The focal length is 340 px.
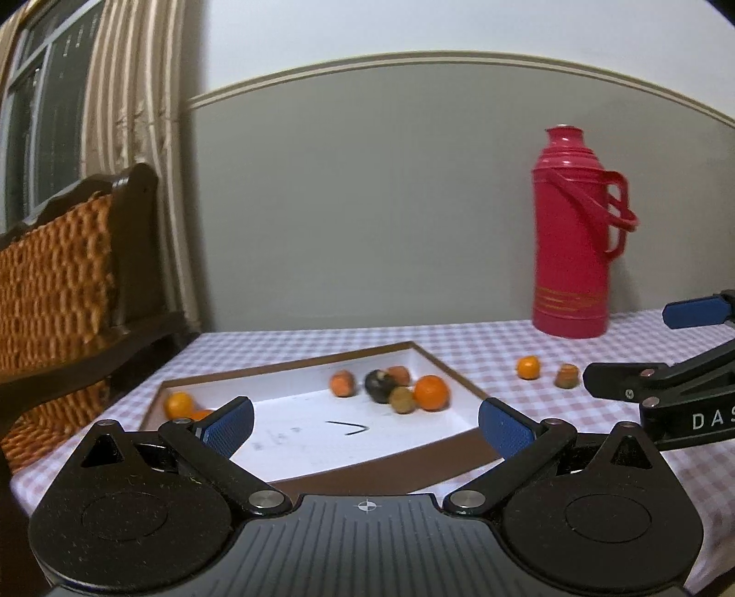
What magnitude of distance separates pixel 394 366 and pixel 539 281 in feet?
1.09

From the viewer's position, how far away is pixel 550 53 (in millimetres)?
518

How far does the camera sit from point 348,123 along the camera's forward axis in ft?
2.00

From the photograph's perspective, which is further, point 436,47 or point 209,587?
point 436,47

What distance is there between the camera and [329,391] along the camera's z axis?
1.403 feet

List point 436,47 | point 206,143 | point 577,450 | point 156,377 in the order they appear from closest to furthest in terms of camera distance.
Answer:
point 577,450
point 156,377
point 436,47
point 206,143

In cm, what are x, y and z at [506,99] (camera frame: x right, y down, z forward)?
(28.1, -44.2, 55.7)

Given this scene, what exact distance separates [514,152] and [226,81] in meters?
0.67

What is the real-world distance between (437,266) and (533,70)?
49.6 centimetres

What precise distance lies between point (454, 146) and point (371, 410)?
20.37 inches

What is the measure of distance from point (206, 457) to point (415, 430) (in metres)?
0.29

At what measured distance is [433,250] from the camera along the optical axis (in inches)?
26.00

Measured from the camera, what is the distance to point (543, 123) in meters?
0.56

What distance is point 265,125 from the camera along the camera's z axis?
627 millimetres

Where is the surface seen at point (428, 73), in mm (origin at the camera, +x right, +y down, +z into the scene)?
(123, -492, 562)

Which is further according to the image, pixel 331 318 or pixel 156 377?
pixel 331 318

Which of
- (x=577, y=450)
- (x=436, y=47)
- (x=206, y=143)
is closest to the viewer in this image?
(x=577, y=450)

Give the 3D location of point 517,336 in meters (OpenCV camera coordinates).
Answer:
(0.260, 0.035, 0.560)

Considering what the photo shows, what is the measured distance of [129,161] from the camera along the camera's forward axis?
59.1 cm

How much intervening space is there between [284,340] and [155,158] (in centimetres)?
51.2

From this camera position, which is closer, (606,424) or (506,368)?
(606,424)

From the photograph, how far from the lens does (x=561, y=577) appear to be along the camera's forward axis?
0.117ft

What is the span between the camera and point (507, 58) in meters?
0.53
